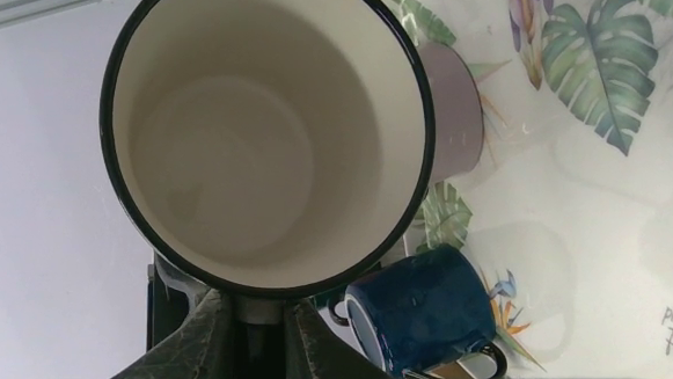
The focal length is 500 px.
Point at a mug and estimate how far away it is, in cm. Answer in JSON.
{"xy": [266, 81], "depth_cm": 15.8}
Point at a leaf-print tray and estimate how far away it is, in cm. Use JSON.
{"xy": [605, 212], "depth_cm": 23.2}
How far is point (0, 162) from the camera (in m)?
0.745
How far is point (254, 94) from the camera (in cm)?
15.9
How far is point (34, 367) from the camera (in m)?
0.756
